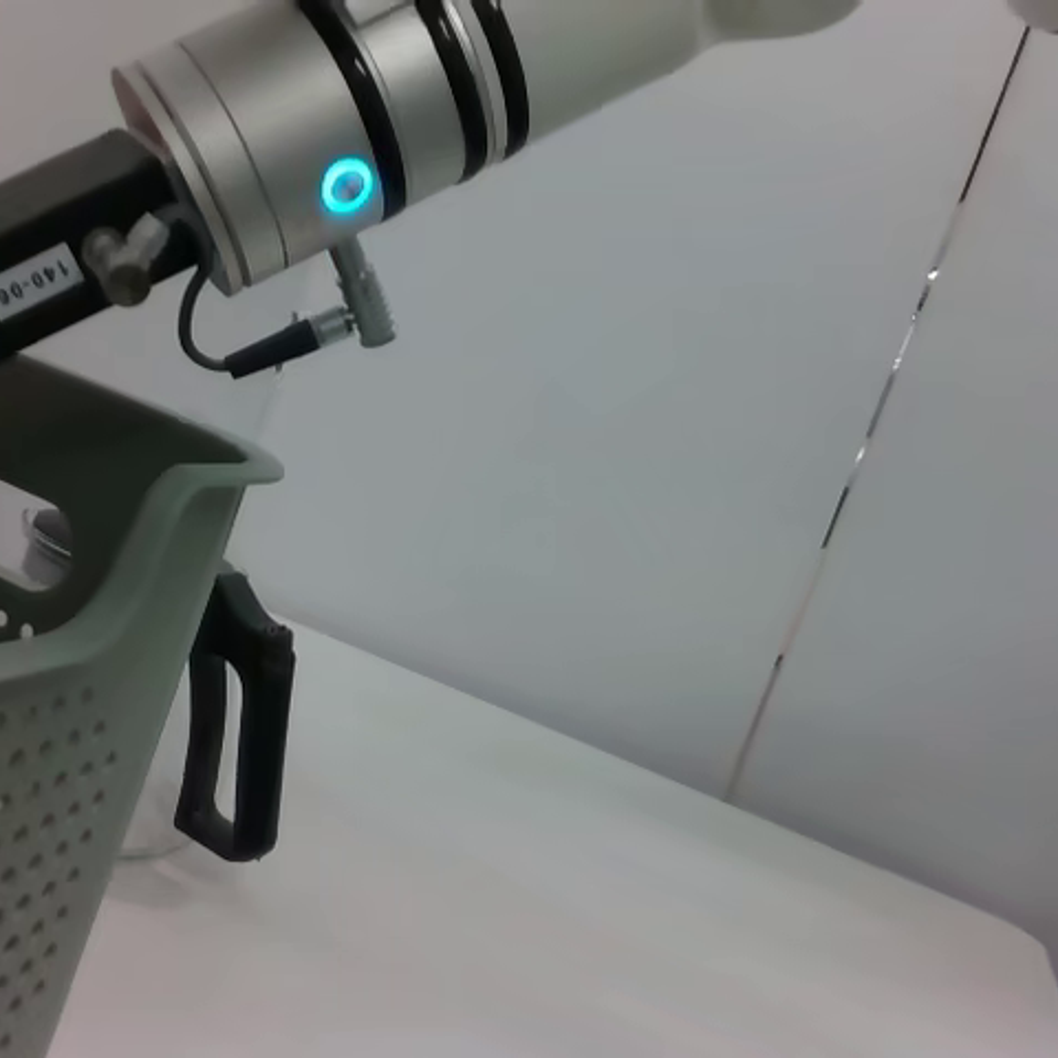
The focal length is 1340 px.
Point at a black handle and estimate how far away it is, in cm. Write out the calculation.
Pixel: (236, 638)
Opposite edges: (223, 858), (250, 588)
Apparent span = sqrt((250 - 223)^2 + (858 - 588)^2) = 271 px
Physical span ≈ 10.4 cm
Depth = focal length * physical span / apparent span = 1340 * 10.4 / 271 = 51.4 cm
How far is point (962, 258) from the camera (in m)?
0.824
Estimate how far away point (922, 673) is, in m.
0.845
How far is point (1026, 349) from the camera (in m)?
0.817
